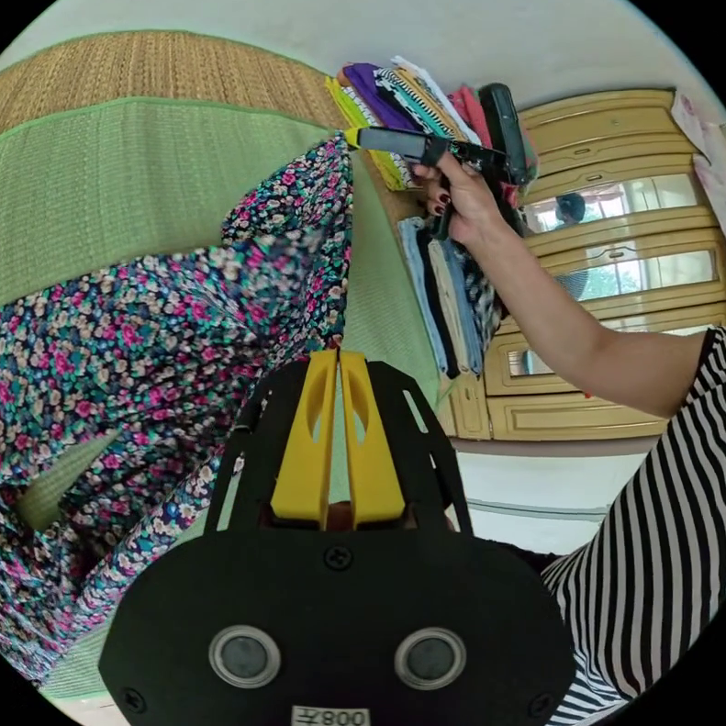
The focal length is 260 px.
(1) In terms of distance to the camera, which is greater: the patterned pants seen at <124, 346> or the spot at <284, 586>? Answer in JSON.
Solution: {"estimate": "patterned pants seen at <124, 346>"}
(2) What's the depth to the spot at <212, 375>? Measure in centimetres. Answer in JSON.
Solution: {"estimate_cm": 24.7}
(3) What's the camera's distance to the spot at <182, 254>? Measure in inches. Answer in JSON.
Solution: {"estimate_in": 8.8}
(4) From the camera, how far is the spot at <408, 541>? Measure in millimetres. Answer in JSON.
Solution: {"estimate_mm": 51}
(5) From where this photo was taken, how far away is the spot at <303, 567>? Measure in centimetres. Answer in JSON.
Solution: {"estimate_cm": 4.4}
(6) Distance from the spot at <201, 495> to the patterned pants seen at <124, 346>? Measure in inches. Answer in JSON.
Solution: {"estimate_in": 6.5}
